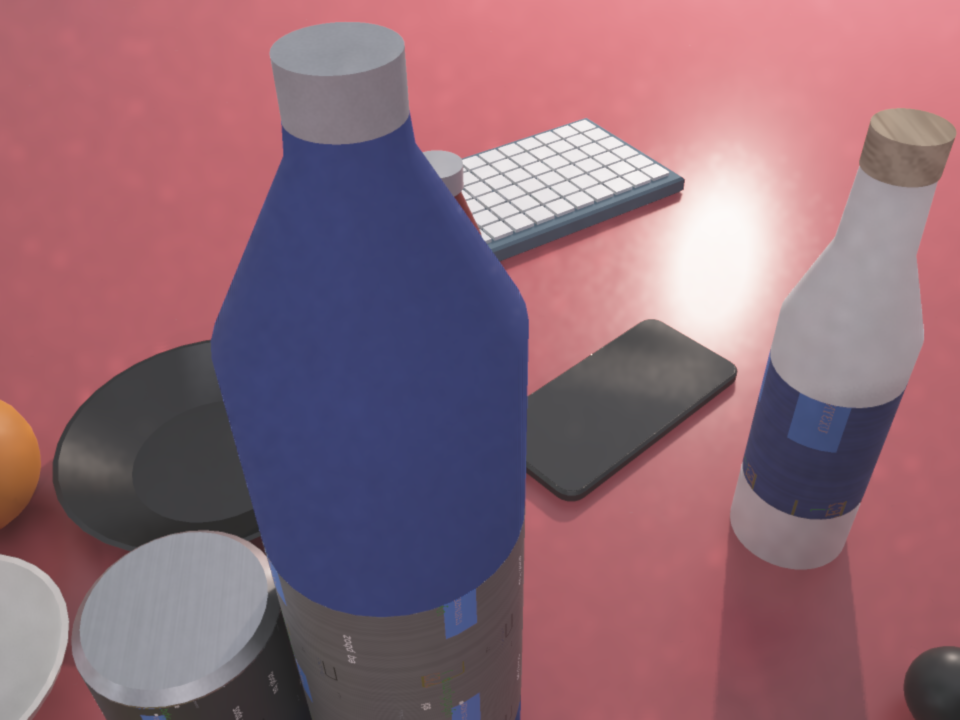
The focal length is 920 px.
Answer this for the image: the bottle near [842, 353] closer to the camera than the phone near [618, 406]? yep
In terms of distance from the camera, does the point at [806, 334] exceed the point at [90, 441]? nope
Check whether the point at [484, 254] lies at a greater depth than the point at [70, 495]. nope
depth from camera for the point at [33, 417]
Answer in a sentence. The estimated depth of the point at [33, 417] from the camera is 22.2 inches.
Give me the depth of the point at [332, 366]. Answer in a sentence. The camera sees the point at [332, 366] at a depth of 8.7 inches.
Camera-to-point at [745, 26] range? Answer in a sentence. Relative to the camera, the point at [745, 26] sits at a depth of 39.7 inches.
What is the Euclidean distance between the phone near [618, 406] and the bottle near [842, 353]? Answer in a sentence. Measured point to point, the phone near [618, 406] and the bottle near [842, 353] are 7.3 inches apart.
distance the point at [70, 495] and the point at [745, 26]
Answer in a sentence. As the crow flies, the point at [70, 495] to the point at [745, 26] is 33.4 inches.
